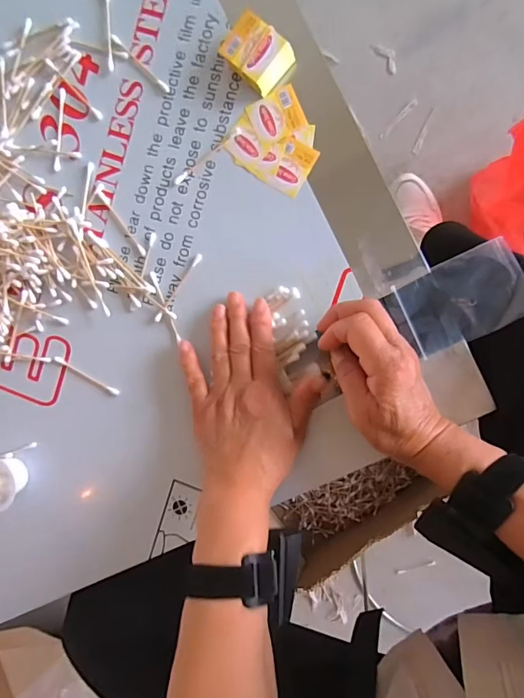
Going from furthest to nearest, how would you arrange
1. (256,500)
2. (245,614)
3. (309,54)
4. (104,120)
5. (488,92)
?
(488,92)
(104,120)
(309,54)
(256,500)
(245,614)

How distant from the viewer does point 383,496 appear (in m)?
0.76

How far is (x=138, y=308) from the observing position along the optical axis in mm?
405

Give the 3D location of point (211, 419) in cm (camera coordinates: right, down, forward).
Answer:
(-4.2, 6.0, 36.1)

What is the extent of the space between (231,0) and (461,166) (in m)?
0.55

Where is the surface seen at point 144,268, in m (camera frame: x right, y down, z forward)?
(-0.107, -0.074, 0.403)

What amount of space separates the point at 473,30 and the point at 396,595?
40.89 inches

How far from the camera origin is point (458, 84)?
761mm

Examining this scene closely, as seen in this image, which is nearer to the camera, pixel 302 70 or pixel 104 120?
pixel 302 70

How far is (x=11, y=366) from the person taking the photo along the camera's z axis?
43.7cm

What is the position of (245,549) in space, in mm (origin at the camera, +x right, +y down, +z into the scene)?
(-12, 147, 309)

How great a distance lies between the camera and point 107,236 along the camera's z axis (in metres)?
0.41

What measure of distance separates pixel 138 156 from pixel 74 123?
0.230ft

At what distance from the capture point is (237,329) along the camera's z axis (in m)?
0.37

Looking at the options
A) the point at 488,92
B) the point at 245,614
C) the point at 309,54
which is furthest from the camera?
the point at 488,92

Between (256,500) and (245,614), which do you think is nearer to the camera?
(245,614)

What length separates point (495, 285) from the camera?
1.095 ft

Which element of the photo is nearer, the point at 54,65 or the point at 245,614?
the point at 245,614

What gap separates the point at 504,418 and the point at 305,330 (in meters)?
0.18

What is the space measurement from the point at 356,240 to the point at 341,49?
641mm

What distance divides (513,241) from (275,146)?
0.44 metres

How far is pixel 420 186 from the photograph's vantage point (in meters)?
0.75

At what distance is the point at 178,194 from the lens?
39.8 cm
